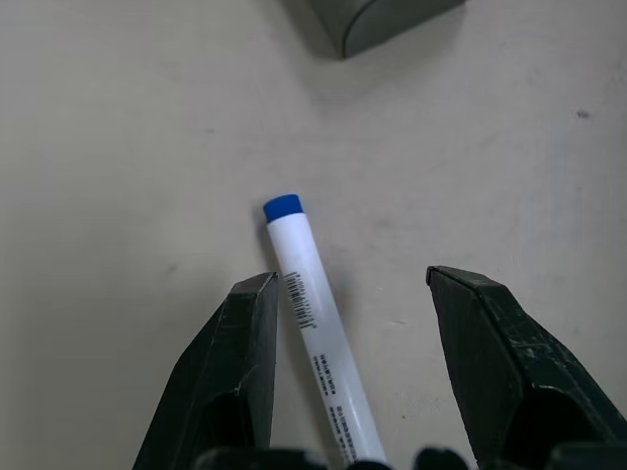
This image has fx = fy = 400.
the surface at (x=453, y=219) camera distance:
5.7 inches
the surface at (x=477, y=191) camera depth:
5.8 inches
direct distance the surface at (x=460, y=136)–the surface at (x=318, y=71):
2.3 inches
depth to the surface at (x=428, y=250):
5.6 inches
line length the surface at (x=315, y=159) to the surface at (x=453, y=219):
2.2 inches
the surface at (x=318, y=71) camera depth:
6.0 inches
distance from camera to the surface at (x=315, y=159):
5.8 inches
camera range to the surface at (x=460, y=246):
5.6 inches
